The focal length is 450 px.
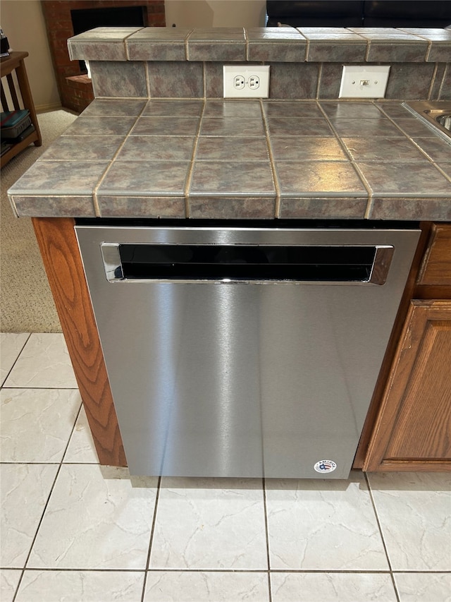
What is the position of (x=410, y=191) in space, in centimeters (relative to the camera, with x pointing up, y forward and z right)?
(19, 78, 32)

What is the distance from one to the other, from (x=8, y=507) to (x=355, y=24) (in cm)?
463

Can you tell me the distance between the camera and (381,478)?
135cm

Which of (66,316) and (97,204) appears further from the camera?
(66,316)

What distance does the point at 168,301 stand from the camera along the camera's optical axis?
0.90 meters

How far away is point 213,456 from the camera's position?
1.21m

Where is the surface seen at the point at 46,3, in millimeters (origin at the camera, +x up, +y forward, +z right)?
(2677, 4059, -1612)

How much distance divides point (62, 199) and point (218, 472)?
0.85 metres

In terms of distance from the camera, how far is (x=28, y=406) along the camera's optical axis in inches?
62.2

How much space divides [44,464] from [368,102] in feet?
4.70

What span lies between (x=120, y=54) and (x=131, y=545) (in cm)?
129

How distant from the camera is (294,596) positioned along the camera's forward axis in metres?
1.10

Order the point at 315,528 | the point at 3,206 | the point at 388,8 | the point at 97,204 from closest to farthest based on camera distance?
the point at 97,204 → the point at 315,528 → the point at 3,206 → the point at 388,8

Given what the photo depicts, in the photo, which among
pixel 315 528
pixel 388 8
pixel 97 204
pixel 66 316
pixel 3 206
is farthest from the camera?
pixel 388 8

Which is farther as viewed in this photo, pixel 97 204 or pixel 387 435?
pixel 387 435

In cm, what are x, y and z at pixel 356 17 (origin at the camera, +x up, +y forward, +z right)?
(262, 418, 121)

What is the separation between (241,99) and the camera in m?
1.27

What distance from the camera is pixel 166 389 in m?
1.05

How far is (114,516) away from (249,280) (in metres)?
0.83

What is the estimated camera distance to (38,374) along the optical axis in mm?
1698

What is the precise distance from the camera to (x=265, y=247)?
2.71ft

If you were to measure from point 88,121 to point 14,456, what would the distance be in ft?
3.38

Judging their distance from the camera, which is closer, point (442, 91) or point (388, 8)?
point (442, 91)
